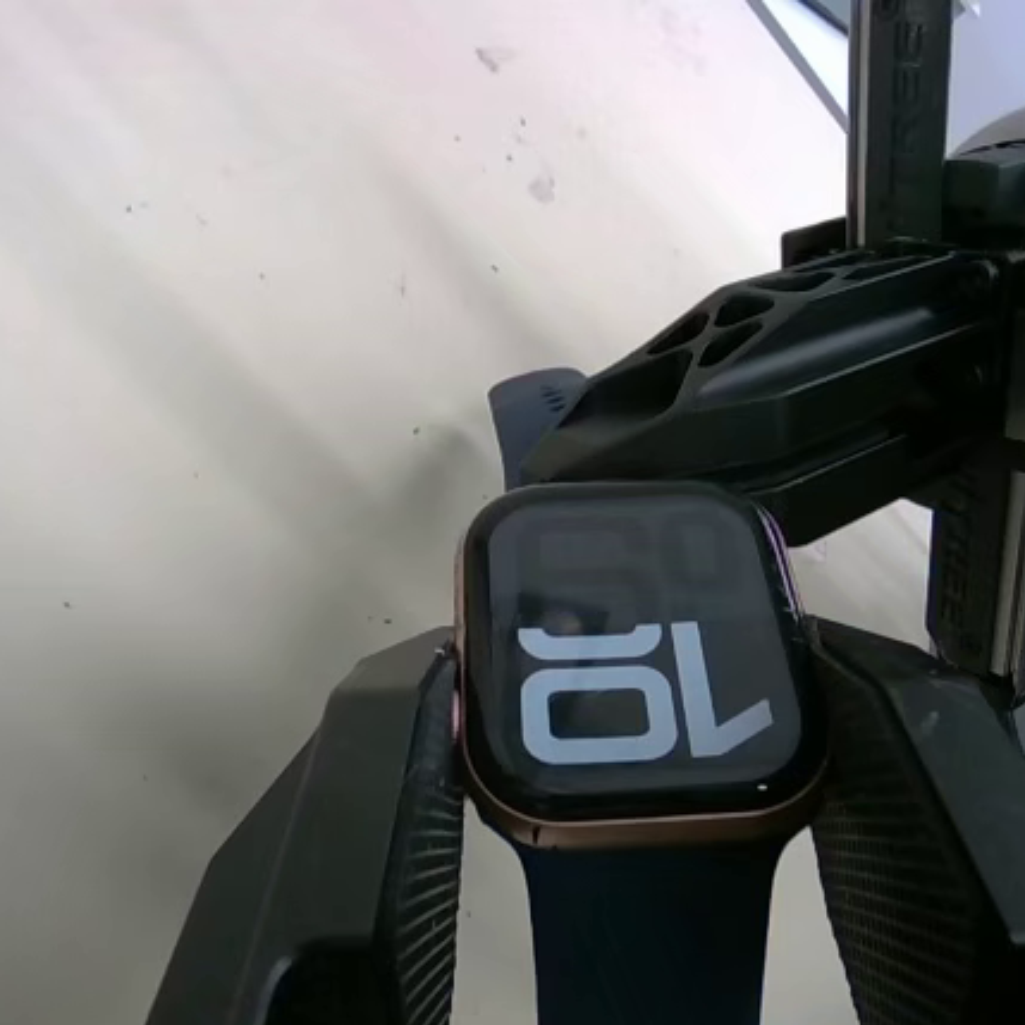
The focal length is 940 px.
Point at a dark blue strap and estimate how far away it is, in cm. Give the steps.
Location: (631, 992)
Opposite edges: (539, 998), (761, 993)
Apparent size = √((761 - 539)² + (998 - 993)²) = 222 px
Real size ≈ 2.1 cm
Distance from the camera = focal length × real size / apparent size = 940 × 2.1 / 222 = 8.9 cm
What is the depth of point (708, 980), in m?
0.09
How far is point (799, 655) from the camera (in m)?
0.09
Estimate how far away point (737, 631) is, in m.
0.09
